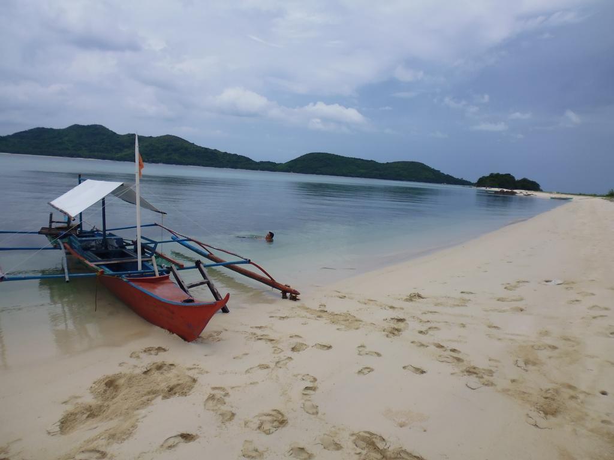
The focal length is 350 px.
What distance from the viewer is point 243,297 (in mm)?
8117

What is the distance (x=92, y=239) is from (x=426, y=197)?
2310 inches

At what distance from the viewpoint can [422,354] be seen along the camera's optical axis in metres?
4.88

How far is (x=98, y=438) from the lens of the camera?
3311 millimetres

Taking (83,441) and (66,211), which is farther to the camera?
(66,211)

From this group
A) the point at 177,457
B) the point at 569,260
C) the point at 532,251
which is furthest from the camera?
the point at 532,251

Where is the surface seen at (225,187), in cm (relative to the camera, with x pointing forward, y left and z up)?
(4981, 1151, 599)

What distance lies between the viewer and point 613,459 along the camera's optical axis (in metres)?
2.99

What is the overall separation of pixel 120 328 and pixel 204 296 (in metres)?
2.15

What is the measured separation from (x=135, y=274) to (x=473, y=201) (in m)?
56.4

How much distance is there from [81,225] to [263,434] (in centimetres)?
1057

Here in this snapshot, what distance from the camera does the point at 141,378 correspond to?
4.36m

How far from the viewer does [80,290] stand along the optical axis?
826cm

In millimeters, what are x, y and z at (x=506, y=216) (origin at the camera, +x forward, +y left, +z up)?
(31547, -17886, 1210)

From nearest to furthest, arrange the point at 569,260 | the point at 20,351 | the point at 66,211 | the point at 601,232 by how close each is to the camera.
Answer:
the point at 20,351 → the point at 66,211 → the point at 569,260 → the point at 601,232

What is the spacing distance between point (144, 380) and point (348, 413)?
2.52 meters

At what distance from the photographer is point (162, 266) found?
7.88 meters

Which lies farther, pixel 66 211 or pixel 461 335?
pixel 66 211

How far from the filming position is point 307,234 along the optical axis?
691 inches

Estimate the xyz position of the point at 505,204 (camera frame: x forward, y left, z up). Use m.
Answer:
(49.53, -28.00, 3.59)

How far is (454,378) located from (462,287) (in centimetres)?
430

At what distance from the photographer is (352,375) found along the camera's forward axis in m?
4.39

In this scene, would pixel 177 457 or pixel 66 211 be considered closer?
pixel 177 457
